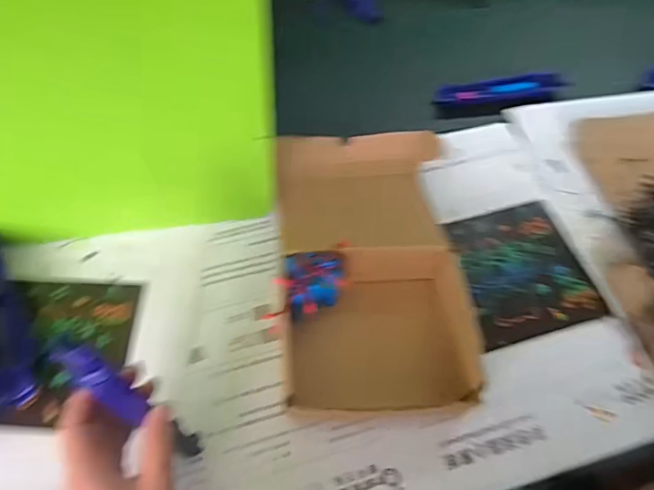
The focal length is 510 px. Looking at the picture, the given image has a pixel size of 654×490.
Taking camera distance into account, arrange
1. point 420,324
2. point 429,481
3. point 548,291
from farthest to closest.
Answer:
point 548,291, point 420,324, point 429,481

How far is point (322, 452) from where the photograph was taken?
42.7 centimetres

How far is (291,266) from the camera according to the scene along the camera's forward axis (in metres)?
0.457

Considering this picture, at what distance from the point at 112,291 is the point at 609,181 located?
56.1 cm

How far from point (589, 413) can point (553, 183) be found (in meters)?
0.254

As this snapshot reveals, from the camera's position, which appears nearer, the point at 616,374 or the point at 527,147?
the point at 616,374

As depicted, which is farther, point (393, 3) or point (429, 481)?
point (393, 3)

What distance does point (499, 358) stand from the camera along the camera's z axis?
48.8 centimetres

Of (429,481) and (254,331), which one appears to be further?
(254,331)

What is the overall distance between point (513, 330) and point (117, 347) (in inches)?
14.82

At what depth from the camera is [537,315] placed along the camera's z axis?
19.92 inches

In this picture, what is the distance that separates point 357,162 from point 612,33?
21.38 inches

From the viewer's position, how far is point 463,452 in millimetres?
438

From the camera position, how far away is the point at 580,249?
0.549 m

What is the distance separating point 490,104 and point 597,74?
332 millimetres

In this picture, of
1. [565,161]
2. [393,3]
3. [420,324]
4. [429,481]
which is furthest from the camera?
[393,3]

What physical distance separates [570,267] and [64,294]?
51.7cm

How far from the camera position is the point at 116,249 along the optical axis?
1.704 ft

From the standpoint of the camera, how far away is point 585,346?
49.7 cm

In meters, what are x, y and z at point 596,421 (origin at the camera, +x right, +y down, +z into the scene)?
(0.235, 0.155, 0.460)

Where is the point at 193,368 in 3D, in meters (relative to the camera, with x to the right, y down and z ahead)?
(-0.121, 0.112, 0.449)

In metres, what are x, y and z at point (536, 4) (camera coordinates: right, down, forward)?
(0.334, -0.387, 0.838)

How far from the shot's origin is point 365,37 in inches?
31.98
